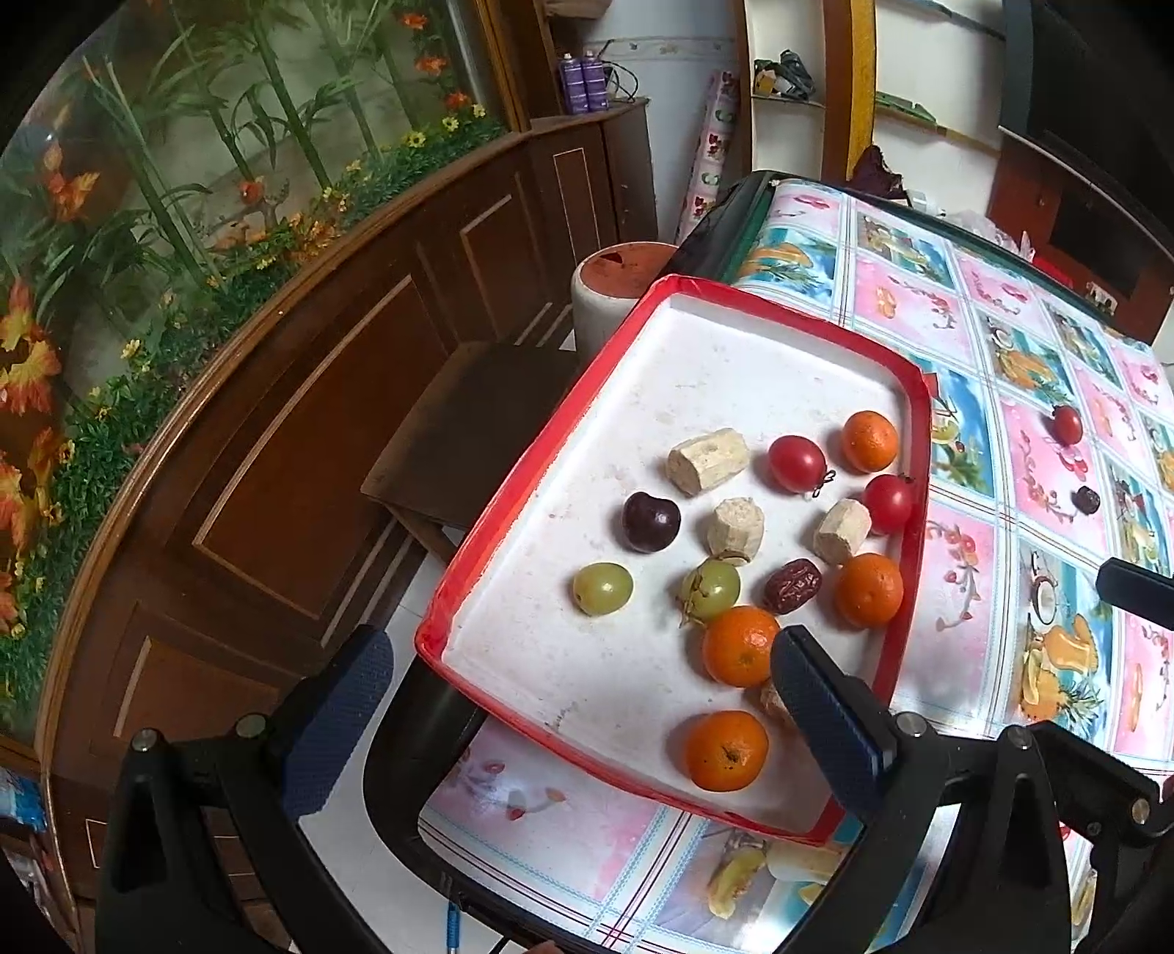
<question>Which border of the frame, left or right, lies furthest from the cherry tomato at (886,498)? Answer in JSON.</question>
<answer>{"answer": "left"}</answer>
<question>Suppose each object is pasted where the other one was. Is the large green grape at (601,588) now to the right or left of the cherry tomato at (886,498)? Answer in JSON.</question>
<answer>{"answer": "right"}</answer>
